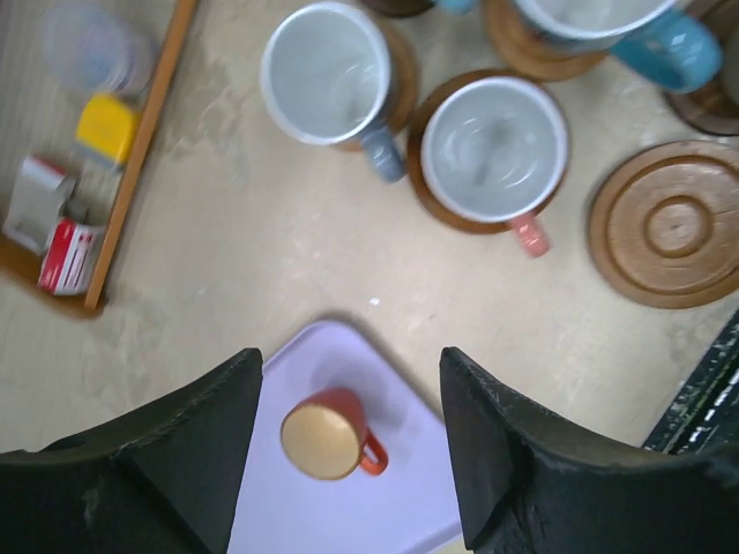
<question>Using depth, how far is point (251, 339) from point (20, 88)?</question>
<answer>295 millimetres</answer>
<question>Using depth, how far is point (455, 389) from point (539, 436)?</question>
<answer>47 millimetres</answer>
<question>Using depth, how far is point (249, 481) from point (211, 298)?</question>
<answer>186 millimetres</answer>
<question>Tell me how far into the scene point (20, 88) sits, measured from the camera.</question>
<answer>384 millimetres</answer>
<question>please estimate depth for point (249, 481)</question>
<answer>434 millimetres</answer>
